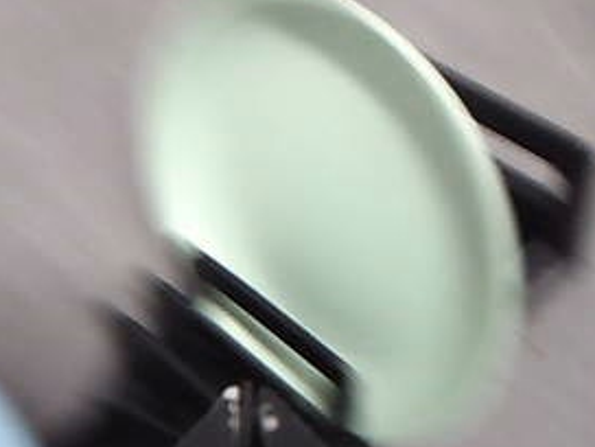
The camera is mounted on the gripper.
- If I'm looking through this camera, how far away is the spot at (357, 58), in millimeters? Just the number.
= 404
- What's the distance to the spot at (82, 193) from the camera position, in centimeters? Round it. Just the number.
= 59
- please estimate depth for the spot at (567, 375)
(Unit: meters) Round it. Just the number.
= 0.47
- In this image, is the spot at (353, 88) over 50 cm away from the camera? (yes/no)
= No.
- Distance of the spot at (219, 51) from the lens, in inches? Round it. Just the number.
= 17
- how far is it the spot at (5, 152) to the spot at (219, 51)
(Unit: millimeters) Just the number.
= 237
